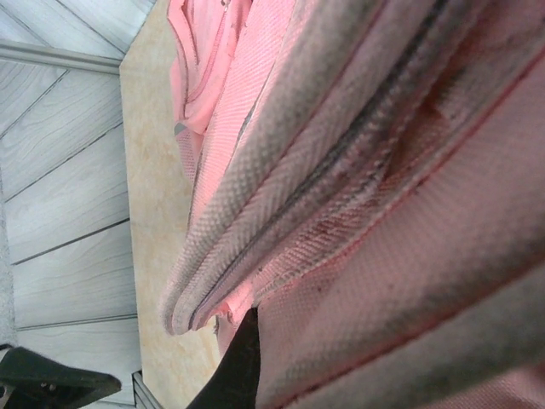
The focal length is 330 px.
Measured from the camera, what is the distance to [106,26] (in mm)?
622

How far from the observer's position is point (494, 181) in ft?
0.202

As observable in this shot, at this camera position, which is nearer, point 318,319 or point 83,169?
point 318,319

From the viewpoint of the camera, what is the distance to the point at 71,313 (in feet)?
2.358

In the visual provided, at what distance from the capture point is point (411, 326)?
67 millimetres

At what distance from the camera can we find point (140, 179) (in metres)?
0.636

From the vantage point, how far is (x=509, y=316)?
0.058 meters

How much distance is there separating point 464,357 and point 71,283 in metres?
0.825

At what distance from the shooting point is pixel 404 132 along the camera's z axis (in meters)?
0.072

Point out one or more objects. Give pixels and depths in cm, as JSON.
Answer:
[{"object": "student bag", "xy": [383, 213], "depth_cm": 8.0}]

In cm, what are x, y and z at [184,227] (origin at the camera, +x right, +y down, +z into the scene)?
(-12.9, 3.4, 47.8)

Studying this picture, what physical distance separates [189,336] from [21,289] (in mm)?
439

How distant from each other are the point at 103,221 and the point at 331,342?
78.0 cm

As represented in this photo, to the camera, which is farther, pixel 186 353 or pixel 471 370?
pixel 186 353

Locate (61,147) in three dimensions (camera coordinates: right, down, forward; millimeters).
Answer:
(-454, -120, 705)

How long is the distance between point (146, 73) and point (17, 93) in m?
0.305

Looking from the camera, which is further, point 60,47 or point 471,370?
point 60,47

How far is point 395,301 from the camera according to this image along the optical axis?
69 millimetres
